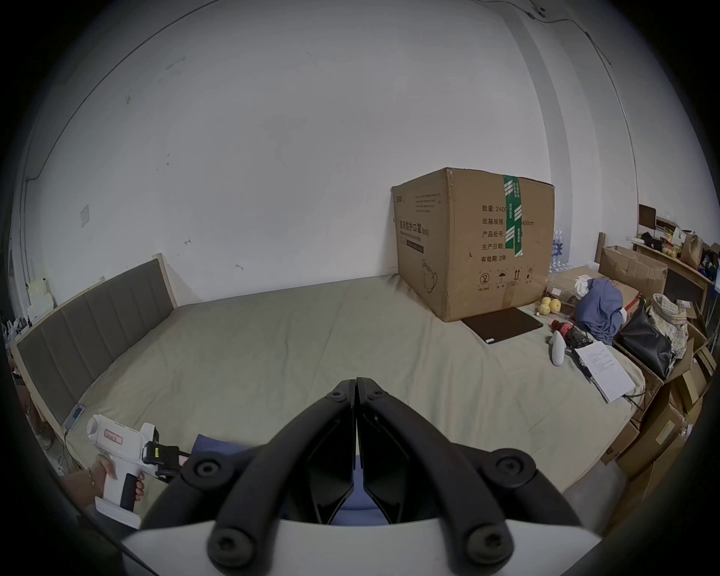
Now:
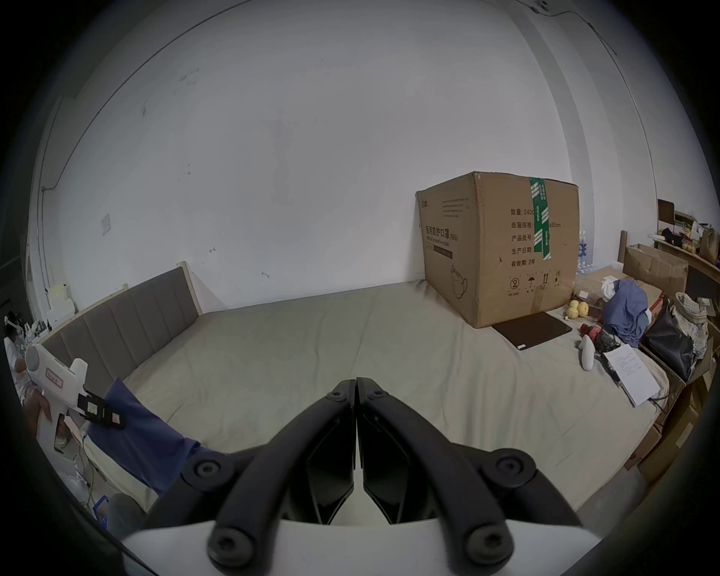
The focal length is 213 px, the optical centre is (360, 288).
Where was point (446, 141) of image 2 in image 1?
[425, 137]
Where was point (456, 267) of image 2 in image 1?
[427, 261]
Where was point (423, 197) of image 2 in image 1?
[398, 192]
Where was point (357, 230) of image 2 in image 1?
[331, 223]
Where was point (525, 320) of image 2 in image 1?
[495, 314]
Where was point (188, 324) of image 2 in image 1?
[163, 317]
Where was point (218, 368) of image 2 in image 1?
[191, 361]
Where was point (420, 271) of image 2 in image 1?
[393, 265]
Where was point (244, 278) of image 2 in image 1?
[218, 271]
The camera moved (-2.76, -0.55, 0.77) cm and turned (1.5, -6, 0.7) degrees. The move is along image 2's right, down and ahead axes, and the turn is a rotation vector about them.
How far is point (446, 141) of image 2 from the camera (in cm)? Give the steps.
Match in image 1: (425, 137)
Lens distortion: too large to triangulate
Depth ≈ 96.2 cm
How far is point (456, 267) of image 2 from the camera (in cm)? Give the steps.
Match in image 1: (427, 261)
Lens distortion: too large to triangulate
Depth ≈ 75.1 cm
